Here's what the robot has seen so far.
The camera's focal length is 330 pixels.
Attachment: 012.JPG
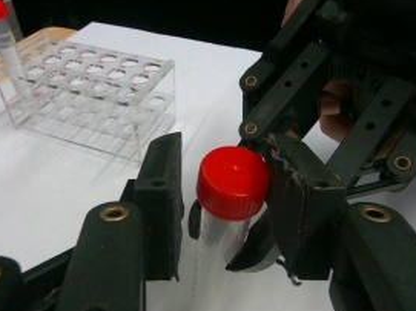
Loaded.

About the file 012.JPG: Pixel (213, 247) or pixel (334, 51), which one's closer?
Pixel (213, 247) is nearer the lens.
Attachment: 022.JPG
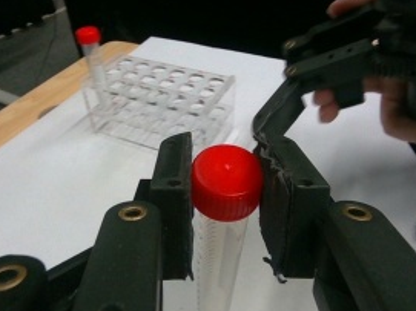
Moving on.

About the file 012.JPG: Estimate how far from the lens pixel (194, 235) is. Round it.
Roughly 13 cm from the viewpoint.
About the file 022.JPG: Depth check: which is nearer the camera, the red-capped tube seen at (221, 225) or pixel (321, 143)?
The red-capped tube seen at (221, 225) is nearer the lens.
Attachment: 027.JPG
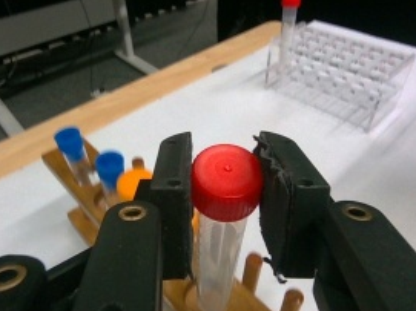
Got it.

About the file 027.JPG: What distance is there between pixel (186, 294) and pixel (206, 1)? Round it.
About 289 cm.
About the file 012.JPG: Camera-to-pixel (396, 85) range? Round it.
Estimated at 12 cm.
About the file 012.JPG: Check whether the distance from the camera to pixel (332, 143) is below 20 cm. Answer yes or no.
no
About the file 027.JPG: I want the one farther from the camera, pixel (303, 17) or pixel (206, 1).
Pixel (206, 1).
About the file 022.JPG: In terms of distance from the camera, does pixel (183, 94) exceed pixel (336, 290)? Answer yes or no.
yes
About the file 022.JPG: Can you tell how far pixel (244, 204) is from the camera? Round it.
Roughly 9 cm from the viewpoint.
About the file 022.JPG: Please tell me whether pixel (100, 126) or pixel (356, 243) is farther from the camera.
Pixel (100, 126) is the farther one.
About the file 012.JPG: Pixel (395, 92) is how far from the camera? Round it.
It's about 12 cm away.
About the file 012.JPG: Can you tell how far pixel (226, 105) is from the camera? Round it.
The camera is 39 cm from pixel (226, 105).
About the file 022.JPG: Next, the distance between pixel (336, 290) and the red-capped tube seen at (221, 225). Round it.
Roughly 3 cm in a straight line.
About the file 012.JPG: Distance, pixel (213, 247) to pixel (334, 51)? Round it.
10 cm or so.
